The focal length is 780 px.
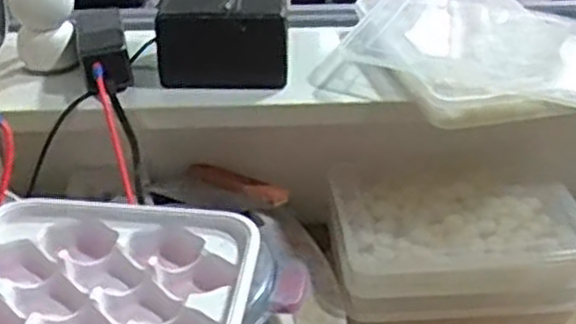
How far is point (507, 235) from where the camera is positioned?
93.3 centimetres

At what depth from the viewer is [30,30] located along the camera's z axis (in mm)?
903

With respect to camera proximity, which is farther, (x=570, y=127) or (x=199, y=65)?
(x=570, y=127)

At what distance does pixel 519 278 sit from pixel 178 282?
0.47m

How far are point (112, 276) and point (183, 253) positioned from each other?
5.7cm

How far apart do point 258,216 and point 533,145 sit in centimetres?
37.2

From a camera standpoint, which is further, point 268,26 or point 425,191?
point 425,191

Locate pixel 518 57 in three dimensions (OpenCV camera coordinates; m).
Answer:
(0.287, -0.130, 0.973)

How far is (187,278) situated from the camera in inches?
23.75

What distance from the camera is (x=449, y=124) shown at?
0.86 meters

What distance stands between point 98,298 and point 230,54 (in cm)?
39.1

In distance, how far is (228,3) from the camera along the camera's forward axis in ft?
2.88

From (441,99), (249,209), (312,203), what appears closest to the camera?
(441,99)

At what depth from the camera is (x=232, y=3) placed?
877mm

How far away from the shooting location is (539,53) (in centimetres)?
99.0

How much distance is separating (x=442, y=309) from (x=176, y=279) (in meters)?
0.44

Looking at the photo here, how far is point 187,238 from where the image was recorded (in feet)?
2.04

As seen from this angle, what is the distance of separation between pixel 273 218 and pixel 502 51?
1.144 ft

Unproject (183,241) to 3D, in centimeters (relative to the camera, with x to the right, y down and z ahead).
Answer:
(-8.3, 6.3, 62.4)

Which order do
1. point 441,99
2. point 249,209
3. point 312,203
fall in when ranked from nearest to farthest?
point 441,99
point 249,209
point 312,203

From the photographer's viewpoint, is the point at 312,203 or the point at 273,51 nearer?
the point at 273,51

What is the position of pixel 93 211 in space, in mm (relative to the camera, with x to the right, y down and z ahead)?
(-157, 40, 634)
